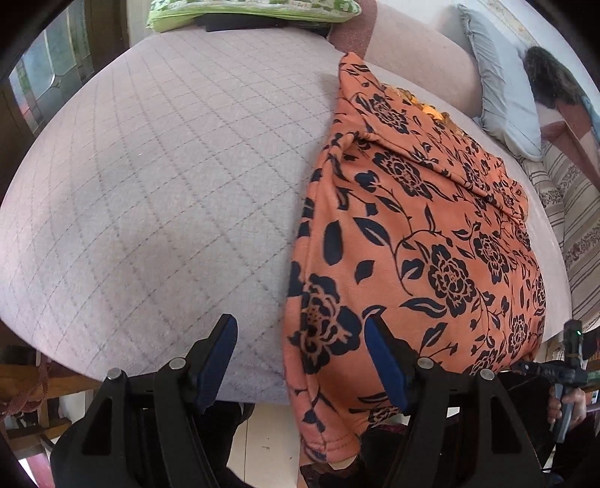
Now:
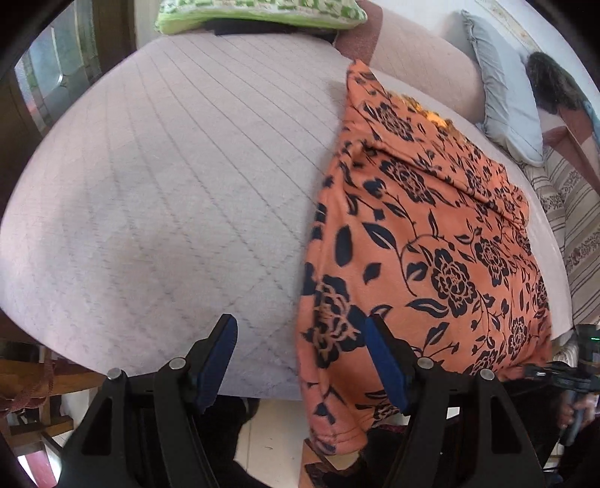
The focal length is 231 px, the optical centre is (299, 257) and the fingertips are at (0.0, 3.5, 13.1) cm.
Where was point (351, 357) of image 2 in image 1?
[343, 360]
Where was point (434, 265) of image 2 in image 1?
[431, 262]
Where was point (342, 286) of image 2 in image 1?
[332, 286]
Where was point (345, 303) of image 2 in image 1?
[334, 304]
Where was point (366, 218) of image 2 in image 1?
[358, 213]
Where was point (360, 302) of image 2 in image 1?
[352, 303]
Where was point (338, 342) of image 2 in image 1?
[327, 345]
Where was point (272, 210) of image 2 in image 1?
[259, 207]
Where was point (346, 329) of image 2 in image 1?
[336, 331]
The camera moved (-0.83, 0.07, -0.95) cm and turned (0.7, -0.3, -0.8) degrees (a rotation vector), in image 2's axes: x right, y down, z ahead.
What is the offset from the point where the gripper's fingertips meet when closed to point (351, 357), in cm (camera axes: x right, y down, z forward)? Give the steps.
Same point in image 1: (343, 360)
Lens distortion: small
Corrected for the turn = (343, 360) rotated by (-0.7, 0.3, 0.8) degrees = (343, 364)
Shift in x = 343 − 351 = -8 px, too small to triangulate
Depth by eye ≈ 14.3 cm
Right of the camera ≈ 3.6 cm
Down from the camera ≈ 6.8 cm
Offset = (right, down, depth) − fingertips = (3.6, 6.8, 14.3) − (0.0, 3.5, 13.1) = (3.6, 3.3, 1.2) cm
Between the fingers? no
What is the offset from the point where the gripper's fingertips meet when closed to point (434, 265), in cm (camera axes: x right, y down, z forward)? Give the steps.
Same point in image 1: (431, 262)
Lens distortion: too large to triangulate
Depth by eye ≈ 18.6 cm
Right of the camera ≈ 12.5 cm
Down from the camera ≈ 0.8 cm
Offset = (right, down, depth) − fingertips = (12.5, 0.8, 18.6) − (0.0, 3.5, 13.1) = (12.5, -2.7, 5.5) cm
Between the fingers? no
